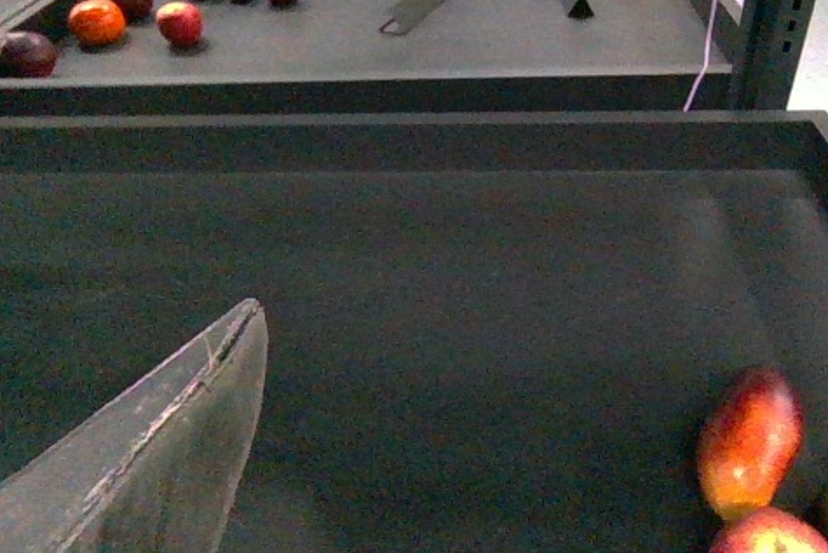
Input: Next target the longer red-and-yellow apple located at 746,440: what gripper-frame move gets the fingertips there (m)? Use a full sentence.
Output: To land the fingertips on the longer red-and-yellow apple located at 746,440, translate the gripper 0.16 meters to the right, 0.32 meters down and 0.24 meters forward.
